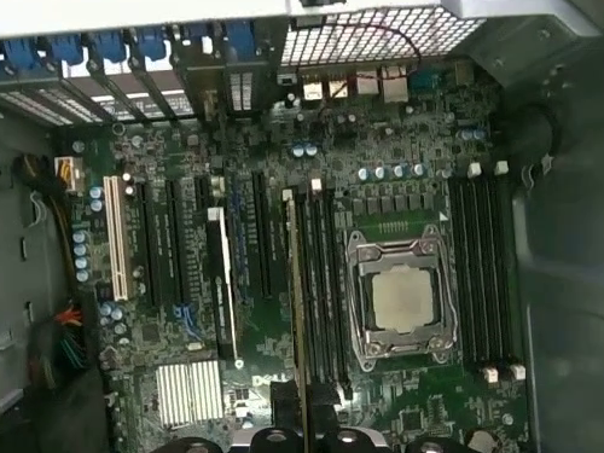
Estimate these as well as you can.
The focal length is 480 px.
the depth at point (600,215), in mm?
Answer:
roughly 283 millimeters
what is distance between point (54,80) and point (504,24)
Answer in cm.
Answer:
roughly 23.7 centimeters
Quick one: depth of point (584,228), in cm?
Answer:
roughly 29.8 centimeters
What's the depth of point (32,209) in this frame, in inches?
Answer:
roughly 11.3 inches
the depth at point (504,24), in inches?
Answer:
roughly 10.3 inches
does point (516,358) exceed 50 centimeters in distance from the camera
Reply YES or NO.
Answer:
NO
